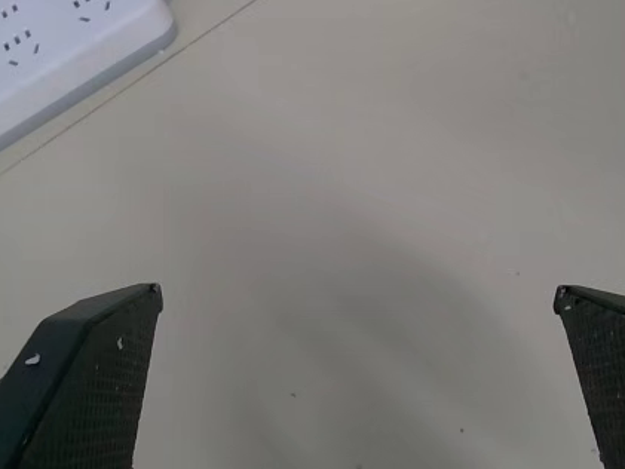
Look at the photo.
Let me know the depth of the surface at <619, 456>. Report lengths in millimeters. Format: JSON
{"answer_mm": 82}
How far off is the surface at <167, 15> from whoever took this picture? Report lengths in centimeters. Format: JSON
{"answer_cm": 30.4}
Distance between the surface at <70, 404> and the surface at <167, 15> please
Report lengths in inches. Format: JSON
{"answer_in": 10.9}
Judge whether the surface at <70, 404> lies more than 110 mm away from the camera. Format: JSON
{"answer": false}
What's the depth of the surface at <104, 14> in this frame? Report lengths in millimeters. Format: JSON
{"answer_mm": 294}
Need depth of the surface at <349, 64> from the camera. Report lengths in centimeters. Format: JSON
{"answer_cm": 27.7}
